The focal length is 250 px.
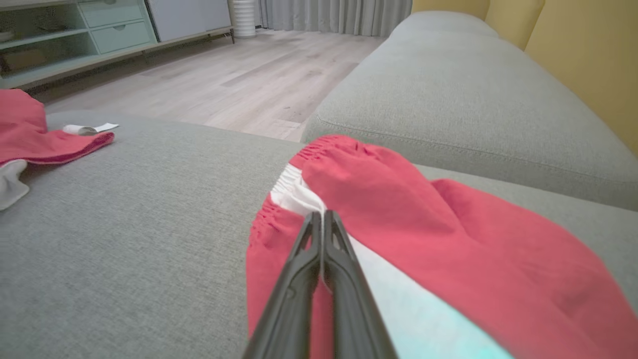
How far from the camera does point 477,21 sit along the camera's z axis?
58.54 inches

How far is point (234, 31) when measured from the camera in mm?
2703

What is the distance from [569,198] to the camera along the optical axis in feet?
0.795

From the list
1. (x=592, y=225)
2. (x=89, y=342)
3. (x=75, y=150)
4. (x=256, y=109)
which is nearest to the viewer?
(x=89, y=342)

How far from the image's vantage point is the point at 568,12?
72.5 centimetres

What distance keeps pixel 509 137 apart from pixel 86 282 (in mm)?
496

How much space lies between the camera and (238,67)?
1888mm

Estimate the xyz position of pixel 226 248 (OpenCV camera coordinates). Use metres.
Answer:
(-0.061, 0.032, 0.161)

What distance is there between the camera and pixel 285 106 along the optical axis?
130.7cm

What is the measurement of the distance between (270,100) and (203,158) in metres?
1.250

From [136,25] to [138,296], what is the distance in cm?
232.7

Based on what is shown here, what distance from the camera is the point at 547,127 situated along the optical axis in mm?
368

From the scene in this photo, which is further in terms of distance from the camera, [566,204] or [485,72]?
[485,72]

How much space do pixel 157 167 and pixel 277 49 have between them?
2.609m

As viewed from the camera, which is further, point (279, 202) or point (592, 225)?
point (592, 225)

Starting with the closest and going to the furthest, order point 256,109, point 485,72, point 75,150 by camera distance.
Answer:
point 75,150
point 485,72
point 256,109

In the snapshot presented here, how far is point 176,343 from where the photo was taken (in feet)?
0.386

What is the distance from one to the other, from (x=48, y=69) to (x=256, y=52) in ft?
4.957

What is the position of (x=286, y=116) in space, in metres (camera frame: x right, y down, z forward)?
(-0.163, -0.414, 1.220)

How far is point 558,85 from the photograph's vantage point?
544 millimetres

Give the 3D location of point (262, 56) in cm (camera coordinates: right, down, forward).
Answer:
(-50.5, -127.4, 216.7)

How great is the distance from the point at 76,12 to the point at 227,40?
159.2 centimetres

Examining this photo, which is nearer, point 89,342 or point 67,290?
point 89,342
